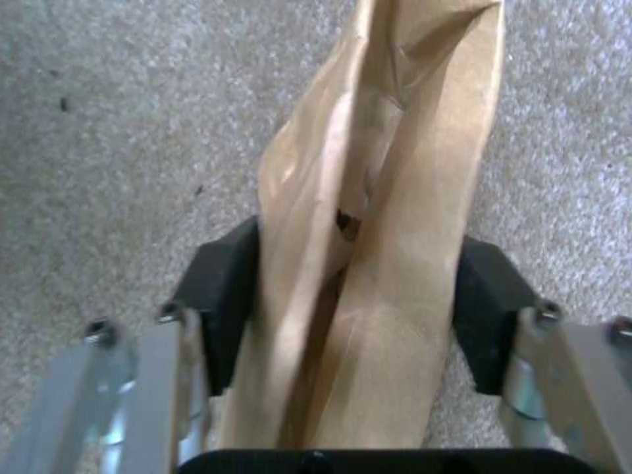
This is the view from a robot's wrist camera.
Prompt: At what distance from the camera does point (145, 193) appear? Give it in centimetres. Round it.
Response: Roughly 15 cm.

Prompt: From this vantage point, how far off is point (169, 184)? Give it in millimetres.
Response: Roughly 149 mm.

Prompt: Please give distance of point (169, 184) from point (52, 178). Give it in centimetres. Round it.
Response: Roughly 5 cm.

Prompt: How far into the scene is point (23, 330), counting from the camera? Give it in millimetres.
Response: Roughly 146 mm.

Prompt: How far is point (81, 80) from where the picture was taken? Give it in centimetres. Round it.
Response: Roughly 15 cm.

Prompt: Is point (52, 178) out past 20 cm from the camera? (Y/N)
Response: N.

